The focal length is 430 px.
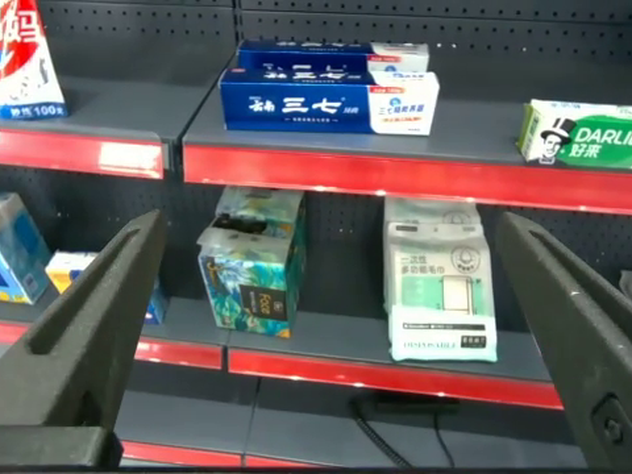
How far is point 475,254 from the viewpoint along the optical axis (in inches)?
29.49

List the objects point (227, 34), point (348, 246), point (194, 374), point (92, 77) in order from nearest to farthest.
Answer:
point (92, 77) < point (227, 34) < point (348, 246) < point (194, 374)

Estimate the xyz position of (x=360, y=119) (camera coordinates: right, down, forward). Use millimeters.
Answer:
(49, -128, 472)

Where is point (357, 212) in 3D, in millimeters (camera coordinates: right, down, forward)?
(87, -48, 883)

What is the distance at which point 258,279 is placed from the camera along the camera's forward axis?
64.3 centimetres

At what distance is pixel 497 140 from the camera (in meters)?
0.47

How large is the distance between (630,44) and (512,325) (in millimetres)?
471

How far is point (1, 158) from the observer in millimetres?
492

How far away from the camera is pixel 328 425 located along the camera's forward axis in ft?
3.20

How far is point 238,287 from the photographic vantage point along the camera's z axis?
0.66 m

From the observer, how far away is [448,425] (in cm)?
99.9

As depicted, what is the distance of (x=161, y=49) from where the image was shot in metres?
0.66

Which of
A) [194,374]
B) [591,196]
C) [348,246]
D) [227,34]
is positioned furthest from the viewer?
[194,374]

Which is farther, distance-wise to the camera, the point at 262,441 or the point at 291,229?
the point at 262,441

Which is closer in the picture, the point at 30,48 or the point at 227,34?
the point at 30,48

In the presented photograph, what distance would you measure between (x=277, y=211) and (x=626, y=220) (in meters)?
0.66

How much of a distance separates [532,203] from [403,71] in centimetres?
21.2

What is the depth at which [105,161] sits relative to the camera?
47.7 centimetres

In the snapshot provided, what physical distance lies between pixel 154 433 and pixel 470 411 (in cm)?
73.5

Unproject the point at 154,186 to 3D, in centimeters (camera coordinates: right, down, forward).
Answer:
(-32.9, -10.3, 87.4)

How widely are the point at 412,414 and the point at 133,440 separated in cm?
63.7

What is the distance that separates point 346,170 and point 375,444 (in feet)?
2.42

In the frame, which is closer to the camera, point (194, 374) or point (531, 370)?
point (531, 370)
